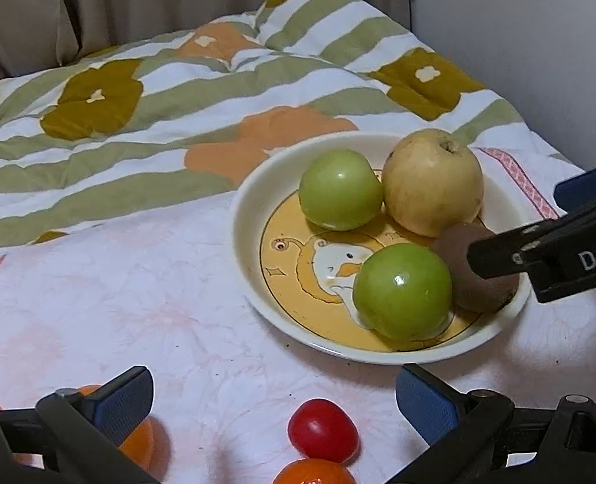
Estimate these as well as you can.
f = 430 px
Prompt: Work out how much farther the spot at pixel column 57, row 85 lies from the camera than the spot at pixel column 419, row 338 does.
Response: Approx. 66.5 cm.

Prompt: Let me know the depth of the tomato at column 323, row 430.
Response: Approx. 18.6 cm.

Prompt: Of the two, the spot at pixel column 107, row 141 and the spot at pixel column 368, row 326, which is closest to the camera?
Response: The spot at pixel column 368, row 326.

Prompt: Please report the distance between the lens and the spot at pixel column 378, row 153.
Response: Approx. 32.9 cm.

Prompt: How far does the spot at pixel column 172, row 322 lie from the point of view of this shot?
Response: Approx. 25.7 cm.

